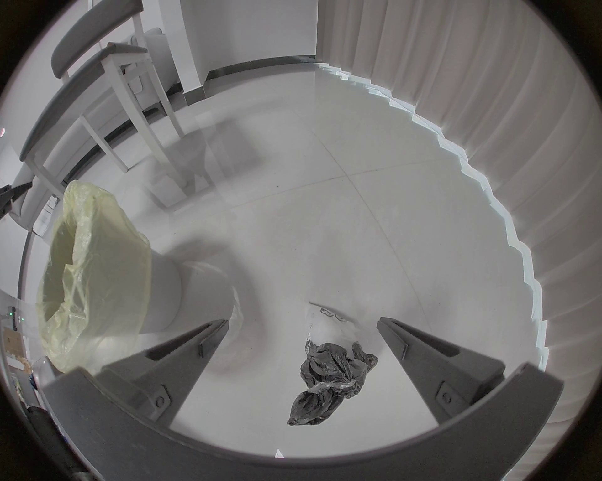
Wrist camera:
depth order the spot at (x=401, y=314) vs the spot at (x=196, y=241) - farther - The spot at (x=196, y=241)
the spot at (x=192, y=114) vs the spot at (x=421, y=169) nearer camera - The spot at (x=421, y=169)
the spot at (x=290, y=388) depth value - 23.3 centimeters
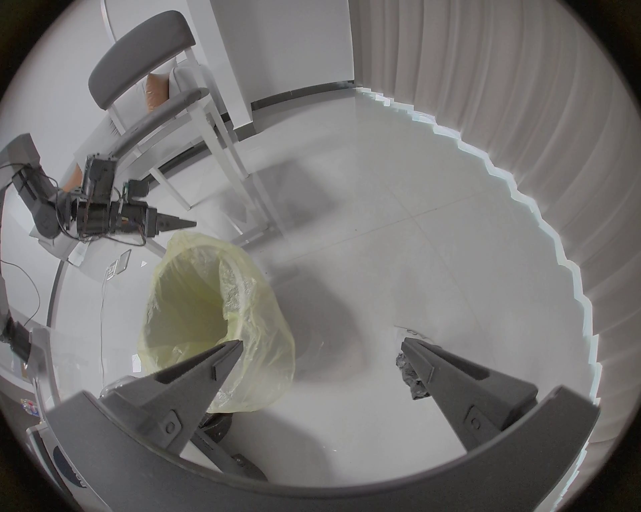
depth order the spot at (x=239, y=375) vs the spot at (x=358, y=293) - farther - The spot at (x=358, y=293)
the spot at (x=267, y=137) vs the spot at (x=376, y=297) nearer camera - The spot at (x=376, y=297)
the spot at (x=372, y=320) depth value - 39.7 centimeters
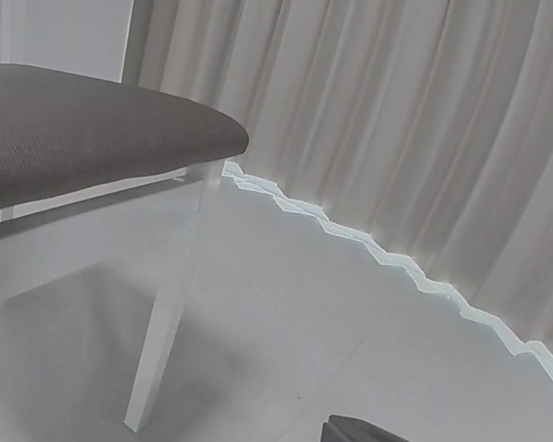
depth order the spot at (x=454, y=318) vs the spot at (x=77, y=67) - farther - The spot at (x=77, y=67)
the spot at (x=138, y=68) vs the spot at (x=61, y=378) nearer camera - The spot at (x=61, y=378)
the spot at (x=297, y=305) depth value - 93.0 centimeters
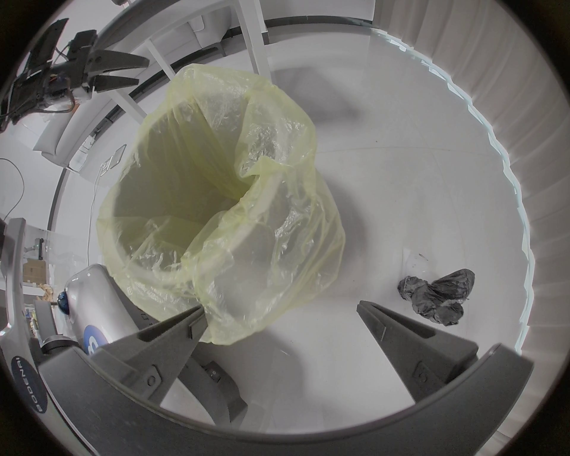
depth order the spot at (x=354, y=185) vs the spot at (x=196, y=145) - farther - The spot at (x=354, y=185)
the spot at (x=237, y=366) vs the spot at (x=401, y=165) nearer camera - The spot at (x=237, y=366)
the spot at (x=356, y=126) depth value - 37.6 centimeters
